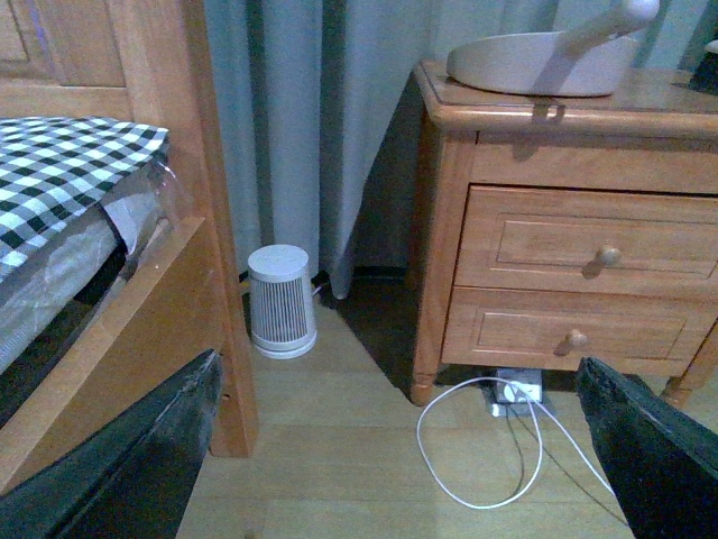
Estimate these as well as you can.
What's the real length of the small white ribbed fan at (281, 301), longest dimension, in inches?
My estimate is 8.6 inches.
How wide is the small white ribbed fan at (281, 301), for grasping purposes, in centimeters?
It's about 11.4 centimeters across.
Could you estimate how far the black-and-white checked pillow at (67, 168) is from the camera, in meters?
About 0.317 meters from the camera.
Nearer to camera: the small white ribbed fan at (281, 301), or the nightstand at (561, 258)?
It looks like the nightstand is nearer.
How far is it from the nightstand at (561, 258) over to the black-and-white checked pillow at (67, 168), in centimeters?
Looks like 55.2 centimeters.
